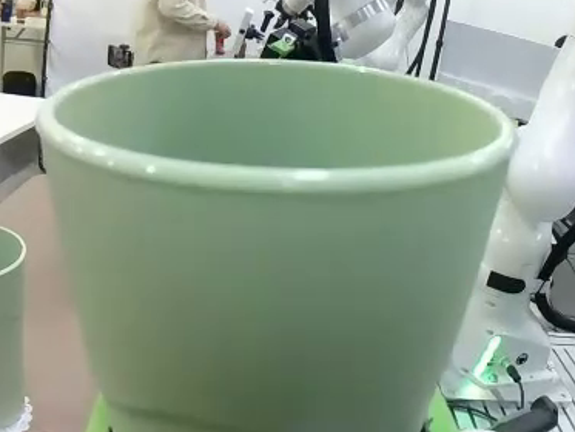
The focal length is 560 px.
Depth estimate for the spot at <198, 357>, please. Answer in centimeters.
7.2
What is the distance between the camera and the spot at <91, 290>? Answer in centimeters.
7.6
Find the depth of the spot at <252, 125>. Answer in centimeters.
12.7
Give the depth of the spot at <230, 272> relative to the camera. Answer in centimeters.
6.5
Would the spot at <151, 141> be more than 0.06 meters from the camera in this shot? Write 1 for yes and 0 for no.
1
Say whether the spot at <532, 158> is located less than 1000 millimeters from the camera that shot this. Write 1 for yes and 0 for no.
1
